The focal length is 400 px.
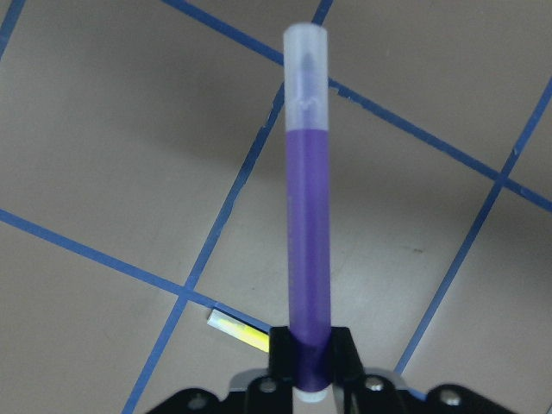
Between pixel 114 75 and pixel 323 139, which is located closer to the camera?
pixel 323 139

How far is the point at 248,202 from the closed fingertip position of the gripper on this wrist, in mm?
233

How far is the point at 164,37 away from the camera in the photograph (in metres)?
0.352

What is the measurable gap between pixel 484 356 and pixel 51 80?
510mm

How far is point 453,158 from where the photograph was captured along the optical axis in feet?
1.305

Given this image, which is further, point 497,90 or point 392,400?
point 497,90

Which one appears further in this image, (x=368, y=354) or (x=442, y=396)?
(x=368, y=354)

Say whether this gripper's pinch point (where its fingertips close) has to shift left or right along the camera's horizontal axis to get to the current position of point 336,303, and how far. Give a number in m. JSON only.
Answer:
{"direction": "right", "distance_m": 0.046}

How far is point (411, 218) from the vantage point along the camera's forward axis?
402 mm

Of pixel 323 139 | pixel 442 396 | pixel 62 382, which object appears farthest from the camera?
pixel 62 382

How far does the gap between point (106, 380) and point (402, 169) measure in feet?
1.172

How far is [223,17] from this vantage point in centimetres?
35.5

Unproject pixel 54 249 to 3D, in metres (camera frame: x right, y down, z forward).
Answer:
(-0.207, 0.040, 0.367)

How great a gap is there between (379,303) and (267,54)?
0.268 metres

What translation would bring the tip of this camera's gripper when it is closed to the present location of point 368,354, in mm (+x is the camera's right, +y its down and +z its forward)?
(81, 97, 258)

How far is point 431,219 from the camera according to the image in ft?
1.328

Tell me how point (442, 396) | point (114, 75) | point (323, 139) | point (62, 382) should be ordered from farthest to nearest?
point (62, 382) > point (114, 75) > point (323, 139) > point (442, 396)

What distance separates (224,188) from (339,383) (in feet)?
0.877

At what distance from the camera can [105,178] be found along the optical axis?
1.191 ft

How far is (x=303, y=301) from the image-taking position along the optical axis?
14.5 centimetres

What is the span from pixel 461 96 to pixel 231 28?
0.229 meters

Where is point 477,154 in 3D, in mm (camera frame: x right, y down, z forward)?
(198, -52, 400)

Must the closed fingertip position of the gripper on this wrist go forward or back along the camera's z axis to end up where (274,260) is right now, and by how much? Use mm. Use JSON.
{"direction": "forward", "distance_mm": 232}

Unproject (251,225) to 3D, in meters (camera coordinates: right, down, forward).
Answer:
(-0.027, 0.019, 0.385)

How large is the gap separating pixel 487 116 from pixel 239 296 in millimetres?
304

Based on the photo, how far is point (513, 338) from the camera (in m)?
0.435

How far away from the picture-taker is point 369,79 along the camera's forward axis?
0.377m
